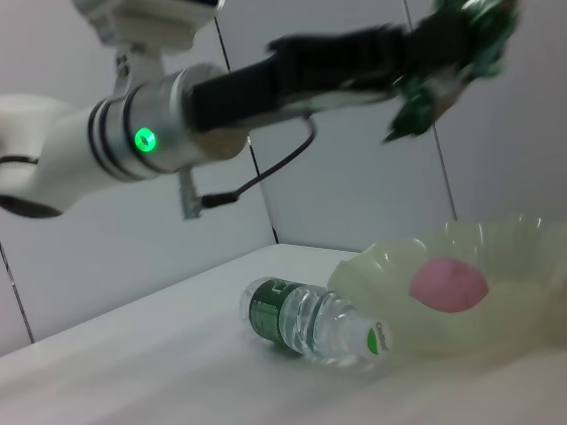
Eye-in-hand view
Which way should the translucent pale green fruit plate at pixel x=519, y=253 slide to get farther from the centre of the photo, right or left?

Right.

If you removed whichever of the bottle at pixel x=303, y=318 or the pink-mauve peach is further left in the image, which would remain?

The pink-mauve peach.

Taking x as the pixel column, increasing rightward, which object would argmax over x return: the bottle at pixel x=303, y=318 or the pink-mauve peach?

The pink-mauve peach.

